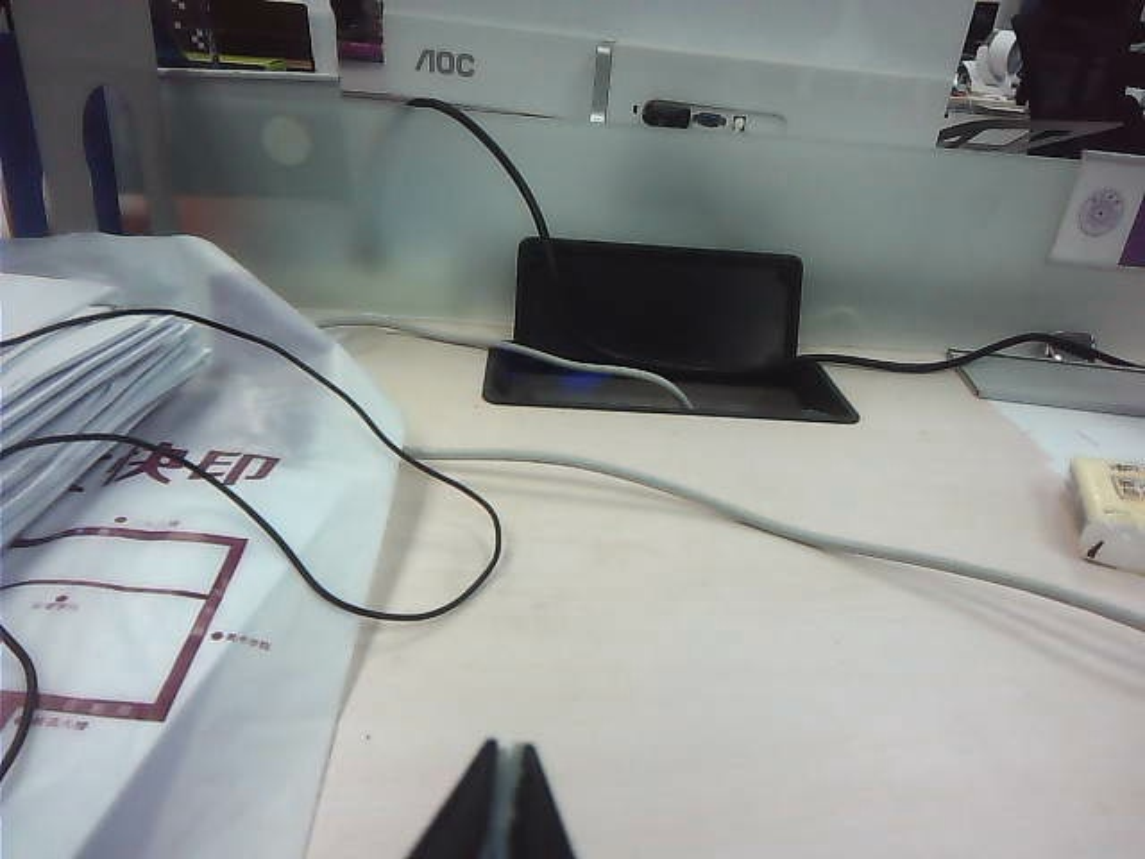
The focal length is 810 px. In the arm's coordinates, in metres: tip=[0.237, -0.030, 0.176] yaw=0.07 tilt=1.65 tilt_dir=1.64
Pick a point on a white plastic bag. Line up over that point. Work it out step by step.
White plastic bag: at (163, 539)
Going straight down, the gripper lands: below the image
Gap right in the image ≈ -0.165 m
Gap up in the image ≈ 0.221 m
Image right, in the arm's axes = (cos(yaw), sin(yaw)) = (cos(0.07), sin(0.07)) = (0.998, 0.070)
Image up, in the arm's axes = (-sin(yaw), cos(yaw)) = (-0.070, 0.998)
Move = gap right · image right + gap up · image up = -0.165 · (0.998, 0.070) + 0.221 · (-0.070, 0.998) = (-0.180, 0.209) m
Target = tip + move = (0.237, -0.030) + (-0.180, 0.209) = (0.057, 0.179) m
Length of the move = √((-0.180)² + 0.209²) = 0.276 m
Lined up before moving (within 0.02 m)? 0.276 ≥ 0.02, so no
